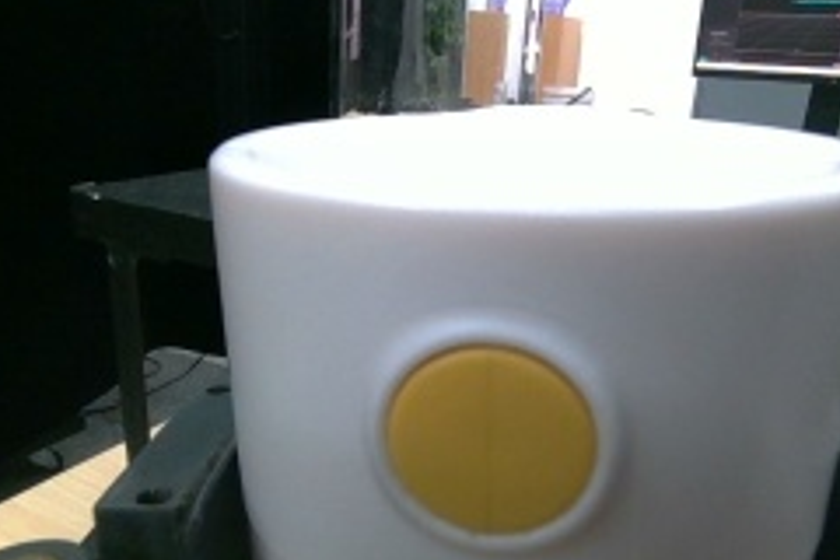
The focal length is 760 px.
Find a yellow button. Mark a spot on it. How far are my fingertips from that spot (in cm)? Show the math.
Where the fingertips would meet: pixel (502, 412), depth ~ 11.2 cm
Yellow button: pixel (491, 442), depth ~ 5.6 cm
Ahead = object depth - fingertip depth = 5.6 - 11.2 = -5.6 cm
Right of the fingertips ~ -0.5 cm
Down from the fingertips ~ -0.1 cm
Straight-line distance = sqrt(ahead**2 + right**2 + down**2) = sqrt((-5.6)**2 + (-0.5)**2 + (-0.1)**2) = 5.6 cm
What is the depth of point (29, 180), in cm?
129.9
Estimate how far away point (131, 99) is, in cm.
142.4
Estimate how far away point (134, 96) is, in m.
1.427
